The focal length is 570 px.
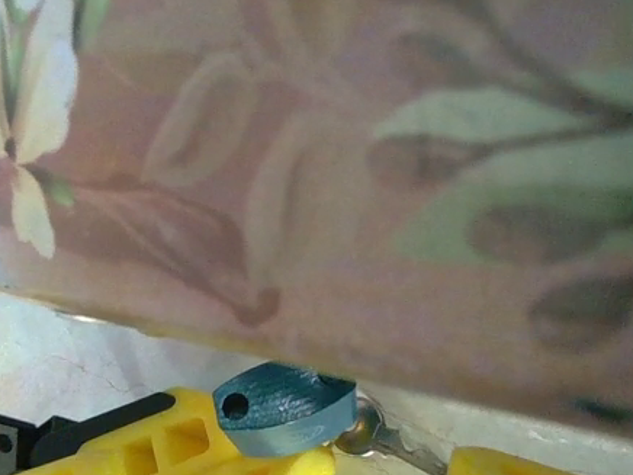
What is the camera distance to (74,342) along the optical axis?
232mm

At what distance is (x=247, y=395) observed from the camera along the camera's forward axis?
0.10m

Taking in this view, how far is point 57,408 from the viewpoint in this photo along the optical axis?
25.7cm

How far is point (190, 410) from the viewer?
0.14 metres

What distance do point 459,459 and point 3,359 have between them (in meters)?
0.28

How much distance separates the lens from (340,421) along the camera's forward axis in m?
0.10

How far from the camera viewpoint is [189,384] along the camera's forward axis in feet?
0.61

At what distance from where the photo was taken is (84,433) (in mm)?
139

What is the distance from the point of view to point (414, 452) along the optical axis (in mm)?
135

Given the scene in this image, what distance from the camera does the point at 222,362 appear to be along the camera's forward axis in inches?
6.80

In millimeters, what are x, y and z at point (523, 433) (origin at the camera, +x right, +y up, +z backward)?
(42, -40, -117)

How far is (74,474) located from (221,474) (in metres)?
0.05

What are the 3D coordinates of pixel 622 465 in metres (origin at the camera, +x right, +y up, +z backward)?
(0.056, -0.042, -0.106)

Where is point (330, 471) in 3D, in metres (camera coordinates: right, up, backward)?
(0.003, -0.054, -0.131)
